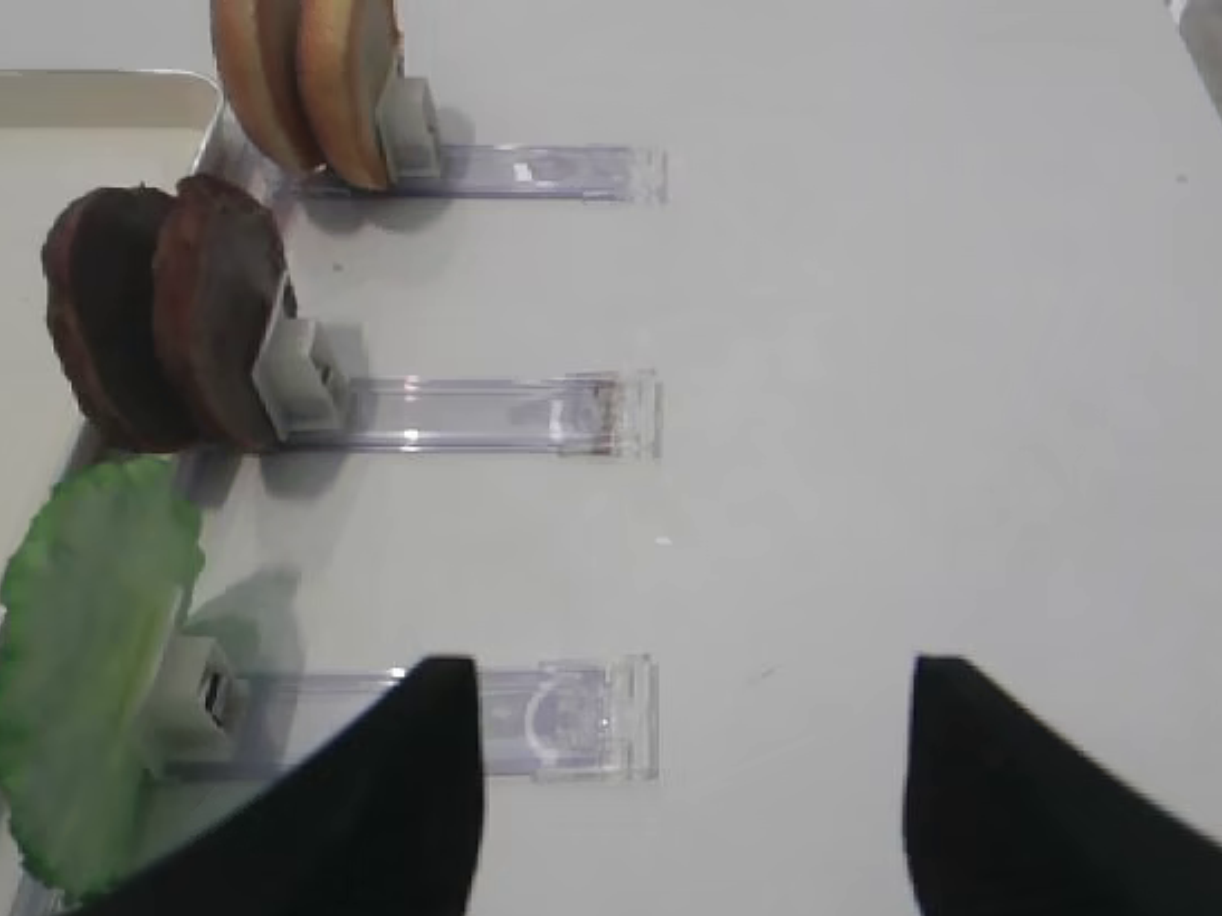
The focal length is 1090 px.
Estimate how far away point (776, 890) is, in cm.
31.3
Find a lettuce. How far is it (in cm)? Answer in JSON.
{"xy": [88, 649], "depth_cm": 27.5}
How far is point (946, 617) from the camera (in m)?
0.368
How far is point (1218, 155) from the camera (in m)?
0.519
